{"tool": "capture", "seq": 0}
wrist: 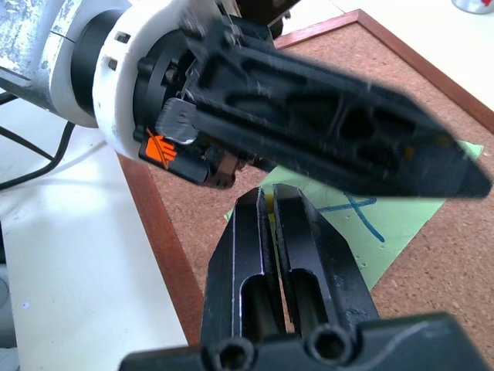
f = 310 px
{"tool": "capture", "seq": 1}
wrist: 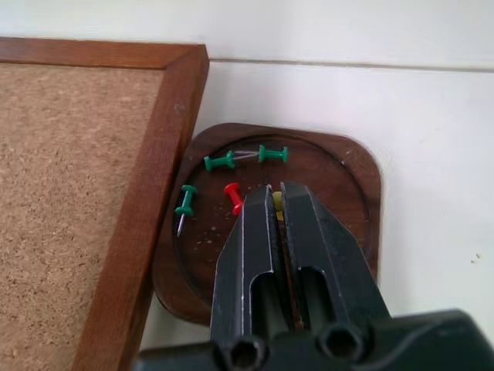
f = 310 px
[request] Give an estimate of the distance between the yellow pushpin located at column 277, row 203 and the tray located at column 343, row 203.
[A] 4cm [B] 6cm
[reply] B
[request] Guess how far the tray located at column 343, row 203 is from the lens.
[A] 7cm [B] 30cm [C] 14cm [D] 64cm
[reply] C
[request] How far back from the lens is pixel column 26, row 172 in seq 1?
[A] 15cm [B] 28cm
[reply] A
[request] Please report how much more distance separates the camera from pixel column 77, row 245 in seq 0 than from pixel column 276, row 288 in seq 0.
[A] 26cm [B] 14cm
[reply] B
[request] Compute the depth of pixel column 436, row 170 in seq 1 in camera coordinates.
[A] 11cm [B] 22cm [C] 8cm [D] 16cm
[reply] D
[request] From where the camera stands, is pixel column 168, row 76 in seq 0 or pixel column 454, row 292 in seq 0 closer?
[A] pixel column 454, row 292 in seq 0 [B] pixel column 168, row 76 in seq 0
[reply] B
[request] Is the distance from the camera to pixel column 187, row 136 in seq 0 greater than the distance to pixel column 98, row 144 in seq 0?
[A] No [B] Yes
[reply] A
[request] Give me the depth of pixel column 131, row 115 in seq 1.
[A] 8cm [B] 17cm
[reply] B
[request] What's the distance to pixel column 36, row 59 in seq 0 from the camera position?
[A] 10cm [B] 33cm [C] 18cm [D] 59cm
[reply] A
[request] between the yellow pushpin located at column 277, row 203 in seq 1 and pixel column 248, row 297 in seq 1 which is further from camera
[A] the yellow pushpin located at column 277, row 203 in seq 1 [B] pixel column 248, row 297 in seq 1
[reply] A
